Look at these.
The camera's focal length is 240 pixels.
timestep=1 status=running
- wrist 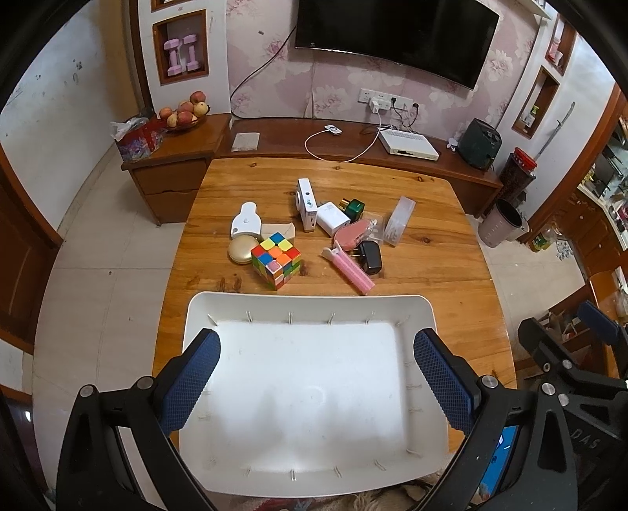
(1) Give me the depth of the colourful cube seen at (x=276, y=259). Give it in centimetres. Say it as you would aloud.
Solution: thirty-five centimetres
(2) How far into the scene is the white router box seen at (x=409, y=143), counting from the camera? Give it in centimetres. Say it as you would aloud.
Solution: one hundred fifteen centimetres
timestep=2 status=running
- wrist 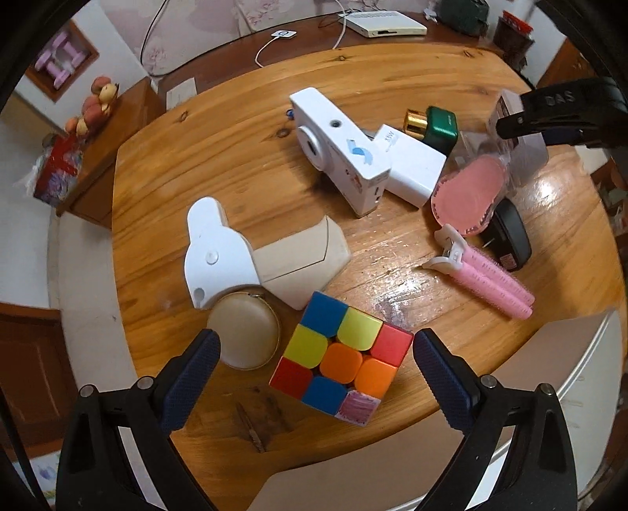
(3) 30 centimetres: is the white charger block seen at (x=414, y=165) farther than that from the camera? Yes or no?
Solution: no
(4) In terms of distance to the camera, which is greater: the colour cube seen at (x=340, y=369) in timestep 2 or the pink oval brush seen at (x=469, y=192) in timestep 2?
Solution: the pink oval brush
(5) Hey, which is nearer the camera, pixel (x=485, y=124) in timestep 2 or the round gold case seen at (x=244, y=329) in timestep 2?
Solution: the round gold case seen at (x=244, y=329) in timestep 2
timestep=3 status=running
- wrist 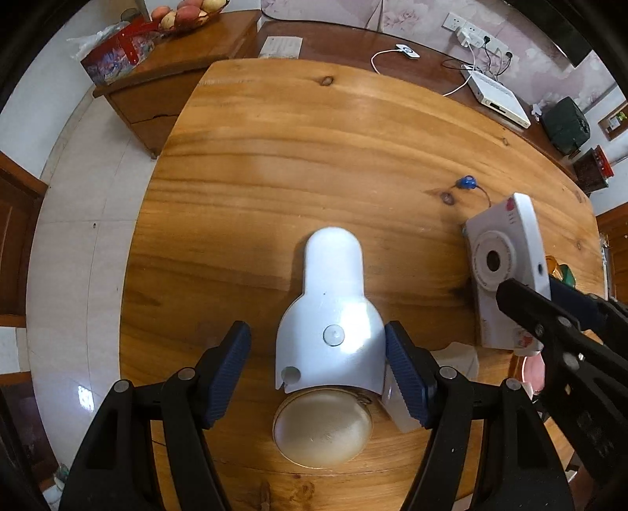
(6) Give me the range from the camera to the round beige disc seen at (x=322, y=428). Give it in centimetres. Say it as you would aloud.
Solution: ten centimetres
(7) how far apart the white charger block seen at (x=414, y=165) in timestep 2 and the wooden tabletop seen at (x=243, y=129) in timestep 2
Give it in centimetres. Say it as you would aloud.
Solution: sixteen centimetres
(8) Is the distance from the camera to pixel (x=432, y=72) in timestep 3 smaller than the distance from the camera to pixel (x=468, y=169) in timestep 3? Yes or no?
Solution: no
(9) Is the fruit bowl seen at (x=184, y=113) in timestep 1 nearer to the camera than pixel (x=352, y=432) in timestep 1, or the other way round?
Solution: pixel (x=352, y=432) in timestep 1
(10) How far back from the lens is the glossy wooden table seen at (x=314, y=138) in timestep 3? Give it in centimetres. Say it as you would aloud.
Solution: fifteen centimetres
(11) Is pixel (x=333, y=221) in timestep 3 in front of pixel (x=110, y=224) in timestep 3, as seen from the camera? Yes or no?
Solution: yes
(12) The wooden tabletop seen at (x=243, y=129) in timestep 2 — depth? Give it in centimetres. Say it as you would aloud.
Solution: twenty centimetres
